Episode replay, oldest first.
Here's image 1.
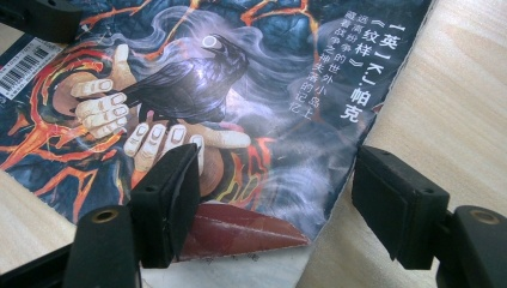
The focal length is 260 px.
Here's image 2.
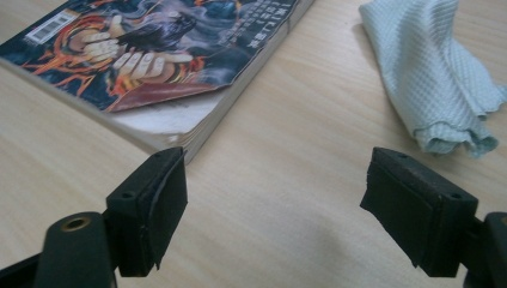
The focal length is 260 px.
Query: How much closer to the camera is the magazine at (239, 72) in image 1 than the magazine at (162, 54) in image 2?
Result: 0.078 m
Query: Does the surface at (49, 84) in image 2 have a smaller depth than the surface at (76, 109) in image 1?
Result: no
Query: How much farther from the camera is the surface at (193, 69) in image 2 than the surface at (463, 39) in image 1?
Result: 0.045 m
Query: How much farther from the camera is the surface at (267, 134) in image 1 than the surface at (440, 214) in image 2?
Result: 0.033 m
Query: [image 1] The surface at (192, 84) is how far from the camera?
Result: 0.108 m
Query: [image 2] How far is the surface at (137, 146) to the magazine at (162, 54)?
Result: 0.071 m
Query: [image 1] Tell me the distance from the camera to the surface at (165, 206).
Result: 0.064 m
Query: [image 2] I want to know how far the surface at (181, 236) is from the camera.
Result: 0.132 m
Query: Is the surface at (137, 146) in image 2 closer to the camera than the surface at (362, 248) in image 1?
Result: no
